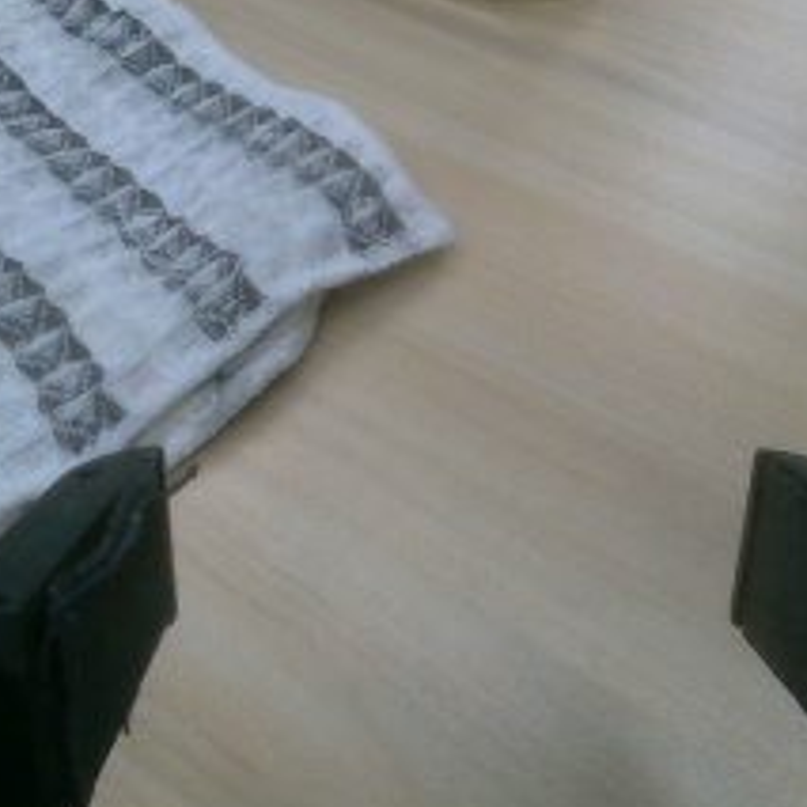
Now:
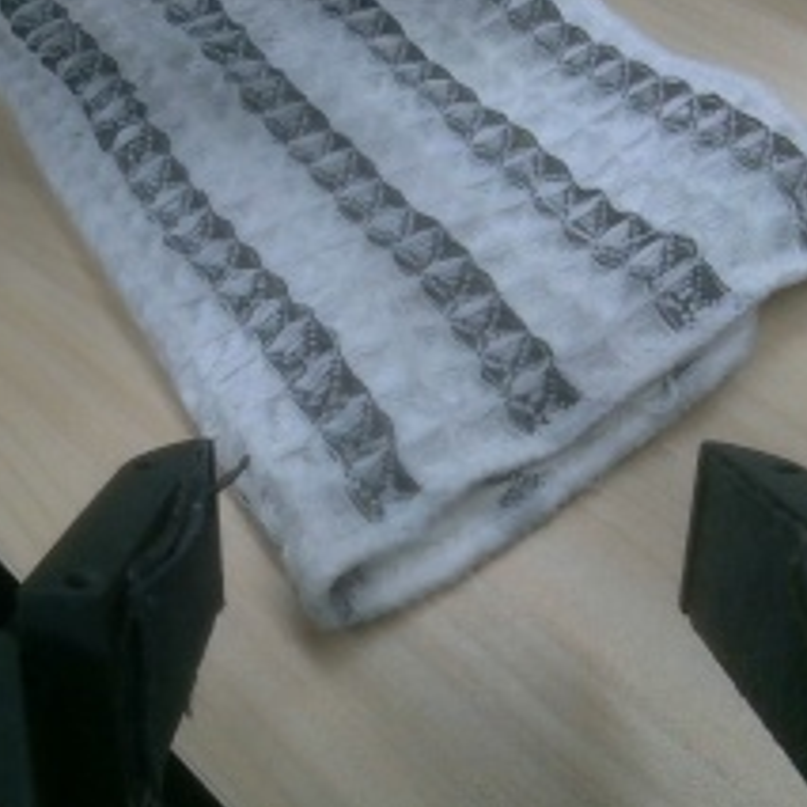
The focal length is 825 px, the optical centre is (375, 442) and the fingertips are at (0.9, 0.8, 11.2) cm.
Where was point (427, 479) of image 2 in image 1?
out of view
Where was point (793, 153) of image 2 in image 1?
[350, 165]
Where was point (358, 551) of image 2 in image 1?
out of view
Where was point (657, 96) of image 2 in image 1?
[250, 125]
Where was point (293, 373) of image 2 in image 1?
out of view
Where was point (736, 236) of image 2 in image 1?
[276, 248]
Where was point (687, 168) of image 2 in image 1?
[256, 188]
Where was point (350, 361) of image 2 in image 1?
out of view
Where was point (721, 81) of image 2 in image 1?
[306, 104]
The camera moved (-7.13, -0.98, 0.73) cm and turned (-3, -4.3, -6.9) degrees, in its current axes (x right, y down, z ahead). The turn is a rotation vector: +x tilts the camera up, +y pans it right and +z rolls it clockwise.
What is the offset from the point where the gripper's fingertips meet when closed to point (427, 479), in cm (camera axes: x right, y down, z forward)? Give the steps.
Match in image 1: out of view, so can't triangulate
Depth by eye ≈ 14.2 cm
Right of the camera = (x − centre x) × depth / focal length = (427 − 375) × 14.2 / 825 = 0.9 cm
Down from the camera = (y − centre y) × depth / focal length = (479 − 442) × 14.2 / 825 = 0.6 cm
Offset = (right, down, depth) − fingertips = (0.9, 0.6, 14.2) − (0.9, 0.8, 11.2) = (0.0, -0.2, 3.0) cm
Between the fingers? no
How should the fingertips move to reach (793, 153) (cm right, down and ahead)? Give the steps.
Match in image 1: (350, 165)
Lens distortion: small
Without the rotation = (350, 165) rotated by (3, 4.3, 6.9) degrees = (449, 118)
Shift in x = 449 − 793 = -344 px
Pixels from centre = 449 − 375 = 74 px
Depth = (focal length × move right − pixels from centre × move ahead) / shift = (825 × (-7.13) − 74 × 0.73) / (-344) = (-5882.25 − 54.02) / (-344) = -5936.27 / (-344) = 17.3 cm
Right of the camera = (x − centre x) × depth / focal length = (793 − 375) × 17.3 / 825 = 8.8 cm
Down from the camera = (y − centre y) × depth / focal length = (153 − 442) × 17.3 / 825 = -6.1 cm
Offset = (right, down, depth) − fingertips = (8.8, -6.1, 17.3) − (0.9, 0.8, 11.2) = (7.9, -6.9, 6.1) cm
Between the fingers? no
